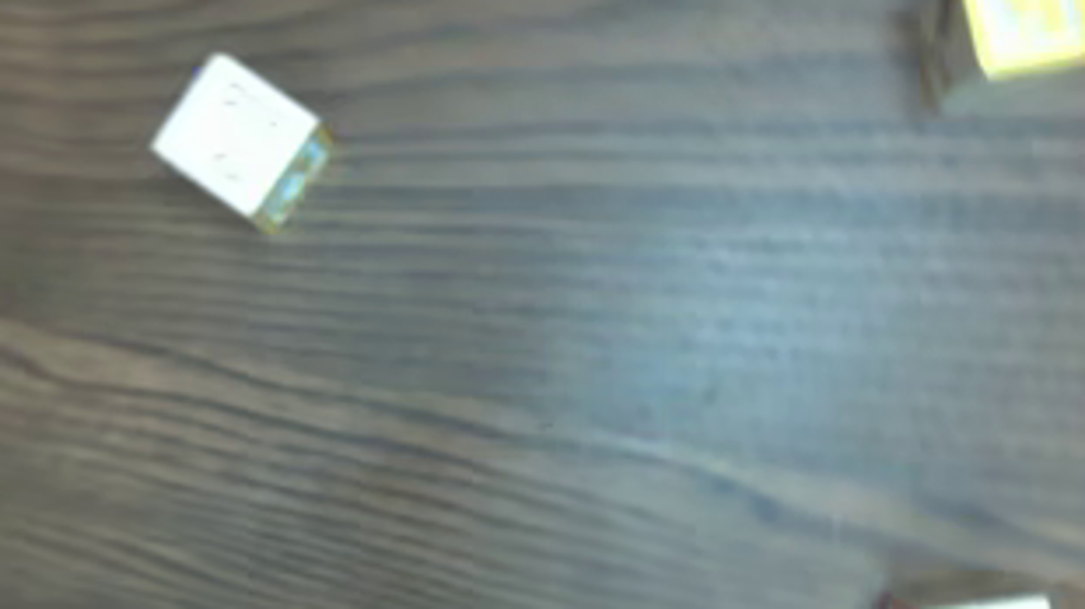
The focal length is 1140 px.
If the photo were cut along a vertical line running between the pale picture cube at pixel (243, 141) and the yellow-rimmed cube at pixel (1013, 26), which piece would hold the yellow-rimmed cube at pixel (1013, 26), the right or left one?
right

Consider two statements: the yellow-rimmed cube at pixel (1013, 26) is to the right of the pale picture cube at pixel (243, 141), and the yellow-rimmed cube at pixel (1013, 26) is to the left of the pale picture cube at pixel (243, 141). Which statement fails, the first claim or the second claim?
the second claim

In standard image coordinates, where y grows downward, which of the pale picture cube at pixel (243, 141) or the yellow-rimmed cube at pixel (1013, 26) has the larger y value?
the pale picture cube

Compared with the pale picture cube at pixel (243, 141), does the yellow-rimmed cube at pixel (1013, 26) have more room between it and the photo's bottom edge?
yes

